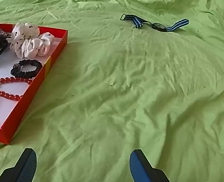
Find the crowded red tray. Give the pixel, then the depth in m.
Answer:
[25, 104], 0.205 m

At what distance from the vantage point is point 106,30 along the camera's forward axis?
426 mm

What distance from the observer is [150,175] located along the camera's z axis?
0.281ft

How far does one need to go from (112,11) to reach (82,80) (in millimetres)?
347

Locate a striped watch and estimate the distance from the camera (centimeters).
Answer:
(155, 23), 53.0 centimeters

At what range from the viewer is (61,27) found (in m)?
0.412

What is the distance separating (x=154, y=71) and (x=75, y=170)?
237 millimetres

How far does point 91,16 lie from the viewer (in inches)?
18.86

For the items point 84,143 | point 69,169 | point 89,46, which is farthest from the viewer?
point 89,46

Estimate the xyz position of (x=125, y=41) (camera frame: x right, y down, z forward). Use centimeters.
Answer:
(3.4, -11.5, 40.2)

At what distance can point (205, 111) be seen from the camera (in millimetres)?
274

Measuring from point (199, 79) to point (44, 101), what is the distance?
0.305 meters

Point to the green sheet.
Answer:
(144, 108)

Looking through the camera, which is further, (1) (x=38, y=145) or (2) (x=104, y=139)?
(2) (x=104, y=139)

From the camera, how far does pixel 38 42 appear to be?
0.950ft

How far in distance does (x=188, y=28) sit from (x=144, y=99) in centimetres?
40.1

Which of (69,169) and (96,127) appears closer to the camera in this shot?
(69,169)

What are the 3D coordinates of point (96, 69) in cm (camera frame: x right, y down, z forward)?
(-2.6, -3.6, 30.4)

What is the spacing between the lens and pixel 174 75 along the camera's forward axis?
1.116 feet

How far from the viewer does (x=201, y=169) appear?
188 mm
